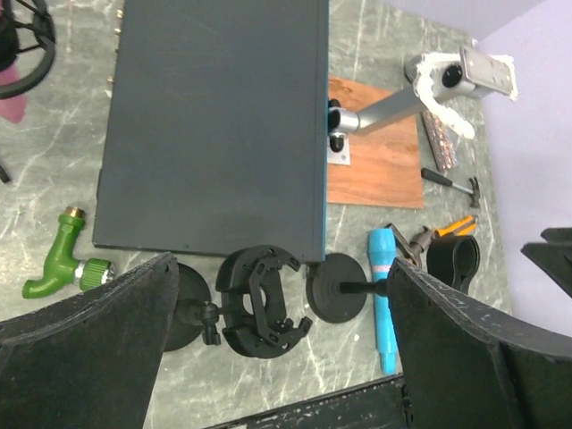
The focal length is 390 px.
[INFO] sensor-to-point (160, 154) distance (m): 0.460
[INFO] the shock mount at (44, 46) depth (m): 0.256
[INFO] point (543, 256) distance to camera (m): 0.351
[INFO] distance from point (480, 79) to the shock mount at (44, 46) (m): 0.414
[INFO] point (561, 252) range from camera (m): 0.342
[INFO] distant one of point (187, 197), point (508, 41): point (508, 41)
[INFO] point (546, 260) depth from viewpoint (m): 0.350
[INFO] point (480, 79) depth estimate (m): 0.423
